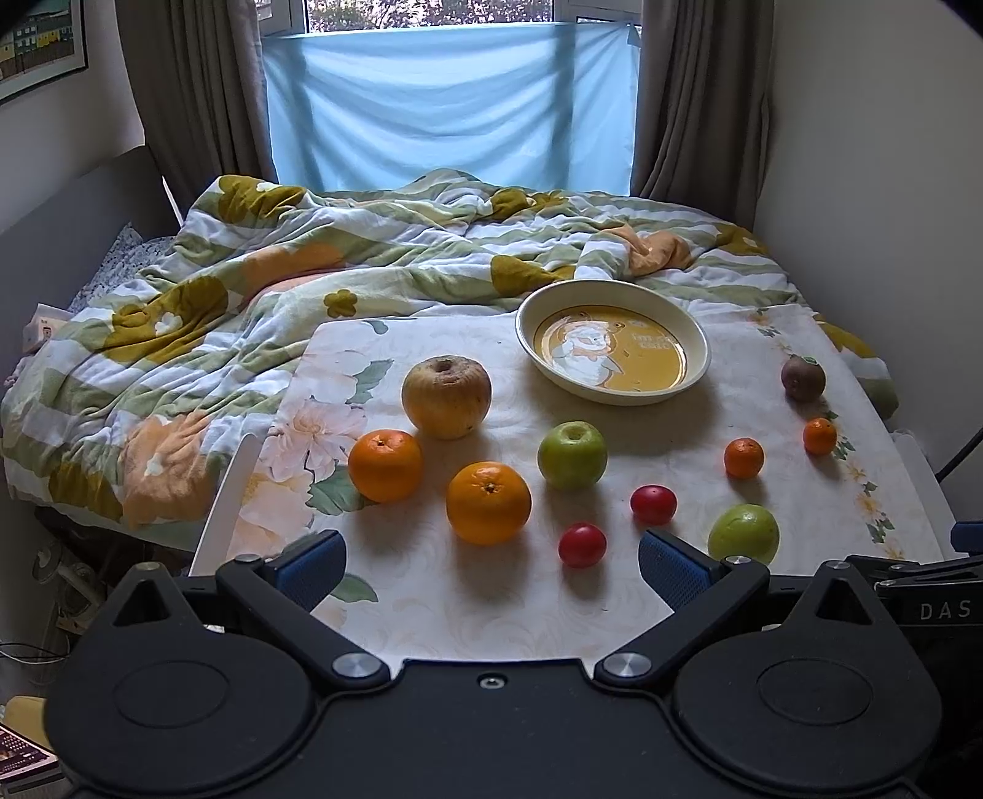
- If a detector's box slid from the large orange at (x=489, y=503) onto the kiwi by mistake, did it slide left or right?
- right
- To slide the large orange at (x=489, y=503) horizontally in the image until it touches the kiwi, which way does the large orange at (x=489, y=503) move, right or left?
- right
